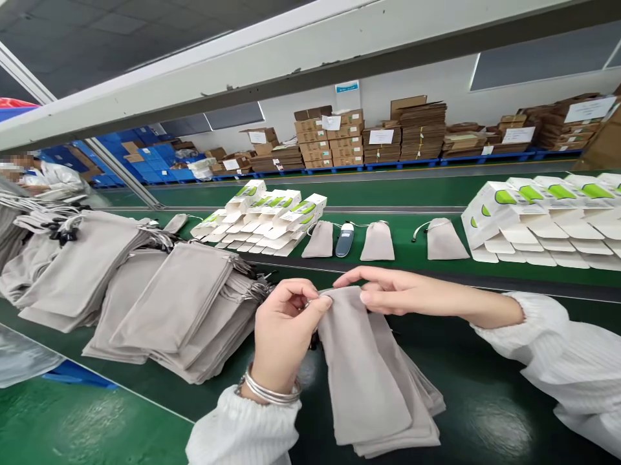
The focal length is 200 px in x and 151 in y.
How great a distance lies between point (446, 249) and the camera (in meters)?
0.462

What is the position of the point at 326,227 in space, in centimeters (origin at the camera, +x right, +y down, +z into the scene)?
(4.9, -2.1, 61.8)

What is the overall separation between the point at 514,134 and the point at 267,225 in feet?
12.004

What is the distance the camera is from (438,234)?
51.3cm

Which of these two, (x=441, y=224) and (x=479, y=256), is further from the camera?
(x=441, y=224)

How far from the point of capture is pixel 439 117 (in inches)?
95.60

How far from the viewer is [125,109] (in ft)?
1.157

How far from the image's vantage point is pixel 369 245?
1.731ft

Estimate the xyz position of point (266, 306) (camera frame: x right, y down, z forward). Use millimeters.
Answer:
(-48, 109, 224)

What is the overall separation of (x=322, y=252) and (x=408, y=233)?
0.848ft

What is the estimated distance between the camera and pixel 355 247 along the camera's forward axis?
55.0 centimetres

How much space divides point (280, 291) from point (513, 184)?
62.4 cm

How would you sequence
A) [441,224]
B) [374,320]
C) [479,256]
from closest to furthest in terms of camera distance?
[374,320], [479,256], [441,224]

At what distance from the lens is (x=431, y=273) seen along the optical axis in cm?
42.9

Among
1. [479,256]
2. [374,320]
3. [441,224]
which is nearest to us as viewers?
[374,320]

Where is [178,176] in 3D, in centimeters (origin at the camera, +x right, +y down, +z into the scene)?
(-305.0, -173.0, 482.5)

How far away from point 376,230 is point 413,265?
0.157 metres

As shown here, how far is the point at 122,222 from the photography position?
0.321 meters

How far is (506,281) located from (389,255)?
219mm

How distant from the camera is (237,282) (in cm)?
35.0

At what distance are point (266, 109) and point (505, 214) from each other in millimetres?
5410

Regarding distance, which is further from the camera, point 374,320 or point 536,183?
point 536,183

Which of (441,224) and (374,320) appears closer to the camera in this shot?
(374,320)
